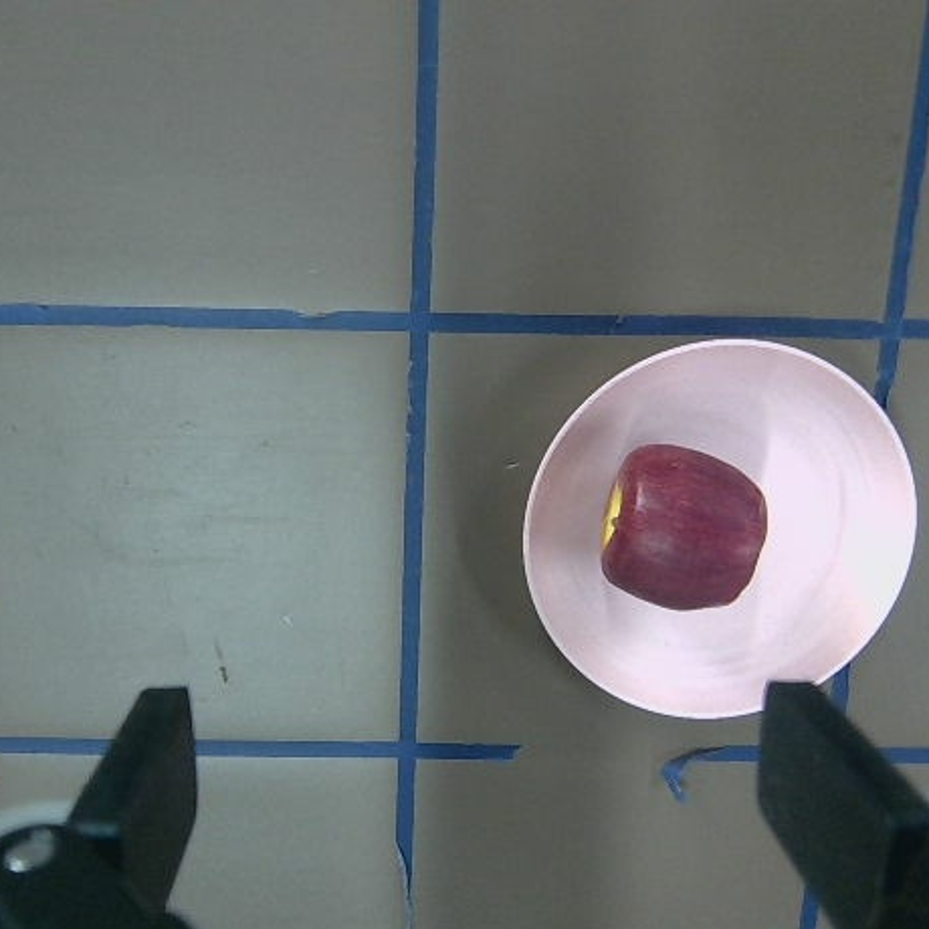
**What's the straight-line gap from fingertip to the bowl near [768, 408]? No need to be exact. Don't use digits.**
three hundred seventy-three millimetres

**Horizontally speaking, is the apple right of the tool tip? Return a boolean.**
true

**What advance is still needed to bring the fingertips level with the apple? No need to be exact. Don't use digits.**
two hundred sixty-four millimetres

